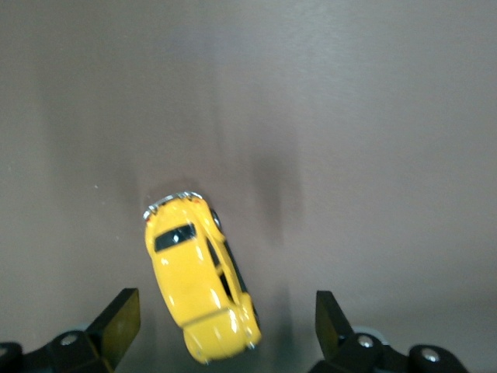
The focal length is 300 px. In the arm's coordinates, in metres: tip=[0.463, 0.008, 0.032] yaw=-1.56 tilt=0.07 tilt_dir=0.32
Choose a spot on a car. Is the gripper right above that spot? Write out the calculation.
Car: pixel (207, 299)
Where the gripper would land: (233, 283)
Offset right in the picture ≈ -0.014 m
Offset up in the picture ≈ -0.006 m
Picture right, in the arm's axes = (cos(yaw), sin(yaw)) = (cos(-1.56), sin(-1.56)) = (0.011, -1.000)
Picture up, in the arm's axes = (-sin(yaw), cos(yaw)) = (1.000, 0.011)
Move = offset right · picture right + offset up · picture up = -0.014 · (0.011, -1.000) + (-0.006) · (1.000, 0.011) = (-0.006, 0.014) m
Target = tip + move = (0.463, 0.008) + (-0.006, 0.014) = (0.457, 0.022) m
Distance to move = √((-0.006)² + 0.014²) = 0.015 m
Lined up (within 0.02 m)? 0.015 < 0.02, so yes
